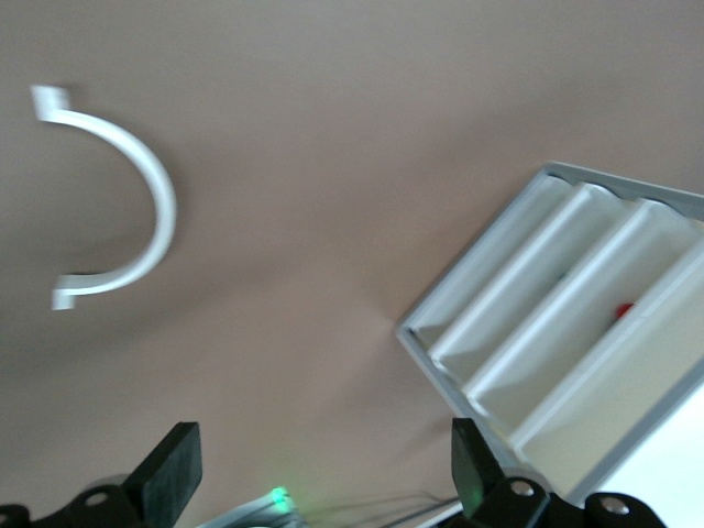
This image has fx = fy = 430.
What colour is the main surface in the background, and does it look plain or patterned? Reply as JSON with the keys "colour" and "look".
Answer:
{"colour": "brown", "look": "plain"}
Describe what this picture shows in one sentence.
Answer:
A robot gripper's black fingers are at the bottom edge, over a brownish surface with a white C-shaped piece on the left and a grey-rimmed tray with white slanted compartments on the right.
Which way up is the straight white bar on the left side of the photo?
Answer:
It's curved, not straight.
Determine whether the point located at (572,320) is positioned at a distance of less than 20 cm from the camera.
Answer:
No
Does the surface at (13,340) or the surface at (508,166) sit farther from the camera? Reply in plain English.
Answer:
In this photo, of the surface at (13,340) and the surface at (508,166), the more distant one is the surface at (508,166).
